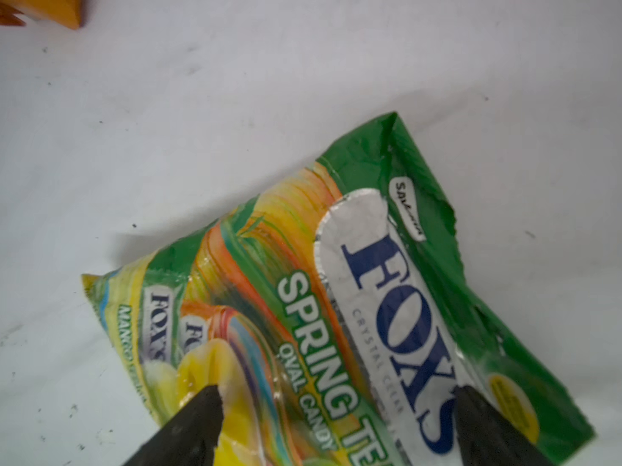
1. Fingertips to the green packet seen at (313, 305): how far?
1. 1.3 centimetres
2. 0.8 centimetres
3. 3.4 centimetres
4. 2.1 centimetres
3
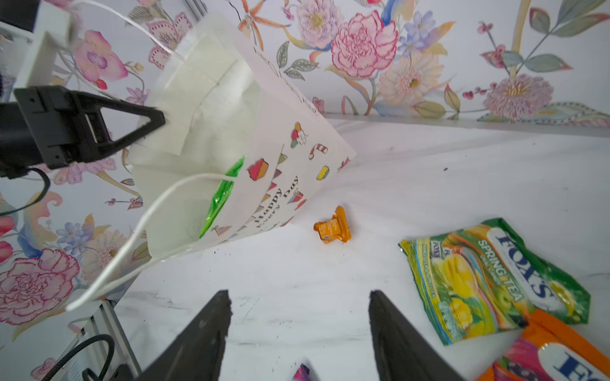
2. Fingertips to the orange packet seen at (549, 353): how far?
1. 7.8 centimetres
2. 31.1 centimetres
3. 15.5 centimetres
2
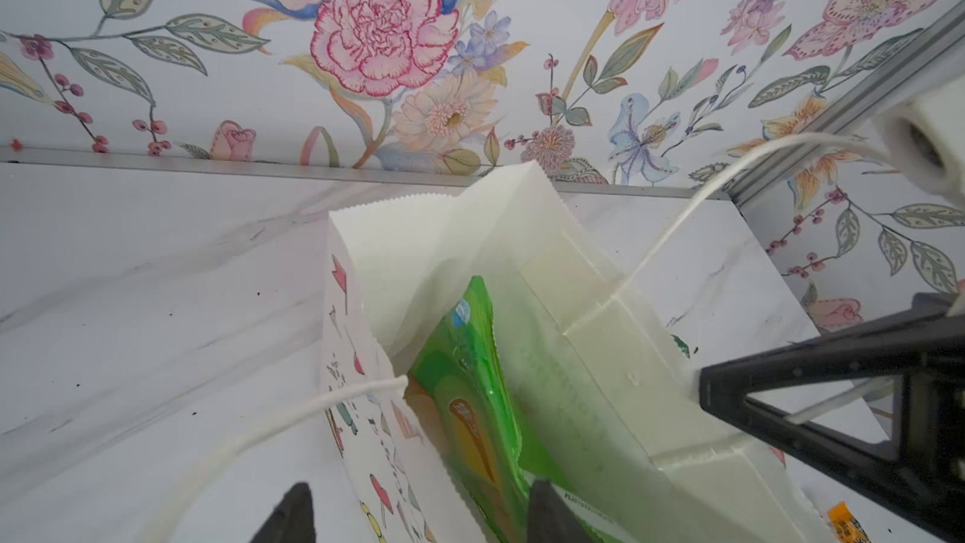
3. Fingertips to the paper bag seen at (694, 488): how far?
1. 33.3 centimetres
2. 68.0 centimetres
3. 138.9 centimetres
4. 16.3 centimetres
4
